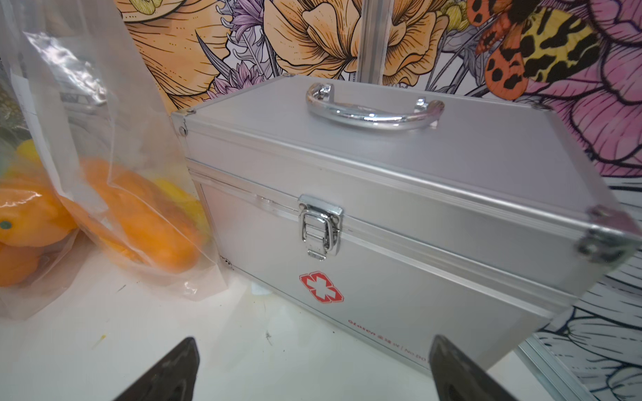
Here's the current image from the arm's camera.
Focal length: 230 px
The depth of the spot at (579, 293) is ten centimetres.
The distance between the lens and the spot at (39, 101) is thirteen centimetres.
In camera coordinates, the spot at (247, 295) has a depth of twenty-four centimetres.
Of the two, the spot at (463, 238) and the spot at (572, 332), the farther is the spot at (572, 332).
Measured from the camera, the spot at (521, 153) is fourteen centimetres away.
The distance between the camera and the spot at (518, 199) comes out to ten centimetres.
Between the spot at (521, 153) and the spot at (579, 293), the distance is seven centimetres.
